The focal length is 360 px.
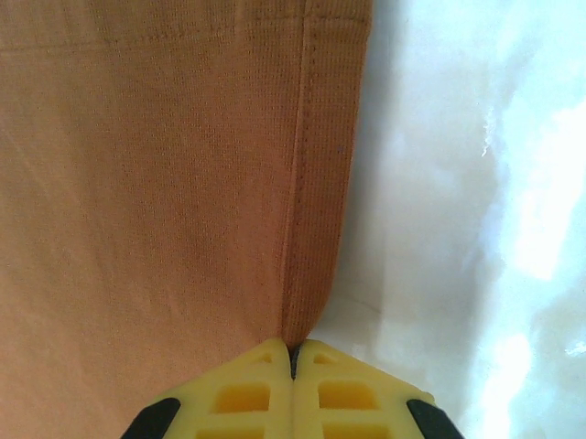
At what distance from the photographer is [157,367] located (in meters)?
0.133

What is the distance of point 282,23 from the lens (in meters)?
0.083

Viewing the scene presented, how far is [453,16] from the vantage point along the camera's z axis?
0.246ft

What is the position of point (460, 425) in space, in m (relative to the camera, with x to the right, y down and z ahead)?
(0.047, 0.057, 0.099)

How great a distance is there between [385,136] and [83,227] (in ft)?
0.354

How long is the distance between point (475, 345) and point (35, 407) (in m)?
0.197

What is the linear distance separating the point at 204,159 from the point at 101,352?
0.313 feet

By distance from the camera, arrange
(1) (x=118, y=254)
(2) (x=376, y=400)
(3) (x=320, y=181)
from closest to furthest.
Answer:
1. (2) (x=376, y=400)
2. (3) (x=320, y=181)
3. (1) (x=118, y=254)

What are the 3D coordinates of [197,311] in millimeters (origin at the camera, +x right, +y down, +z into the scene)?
(-32, 29, 119)

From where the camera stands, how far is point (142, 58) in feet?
0.333

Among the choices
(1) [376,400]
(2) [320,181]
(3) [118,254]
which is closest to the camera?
(1) [376,400]

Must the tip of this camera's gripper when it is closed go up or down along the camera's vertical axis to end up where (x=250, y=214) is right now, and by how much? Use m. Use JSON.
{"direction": "up", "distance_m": 0.038}

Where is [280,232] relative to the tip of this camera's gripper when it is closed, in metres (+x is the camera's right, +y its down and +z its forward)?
(-0.004, -0.033, 0.003)

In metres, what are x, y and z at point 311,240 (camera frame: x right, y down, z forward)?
(0.005, 0.005, 0.093)

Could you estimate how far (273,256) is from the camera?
0.100m

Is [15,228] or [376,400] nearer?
[376,400]

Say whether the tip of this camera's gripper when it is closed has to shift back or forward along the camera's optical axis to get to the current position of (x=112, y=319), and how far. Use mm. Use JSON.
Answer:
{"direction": "forward", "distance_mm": 42}

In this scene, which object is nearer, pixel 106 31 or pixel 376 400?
pixel 376 400

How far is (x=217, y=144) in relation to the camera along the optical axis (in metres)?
0.101

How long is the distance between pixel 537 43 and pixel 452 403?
90 millimetres

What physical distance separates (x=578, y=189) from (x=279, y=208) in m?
0.067

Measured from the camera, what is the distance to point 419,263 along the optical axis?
91mm

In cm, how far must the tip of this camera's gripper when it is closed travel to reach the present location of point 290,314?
1.2

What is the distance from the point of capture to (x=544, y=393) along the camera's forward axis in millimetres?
90

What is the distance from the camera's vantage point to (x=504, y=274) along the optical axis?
86 mm

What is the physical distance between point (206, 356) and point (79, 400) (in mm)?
81
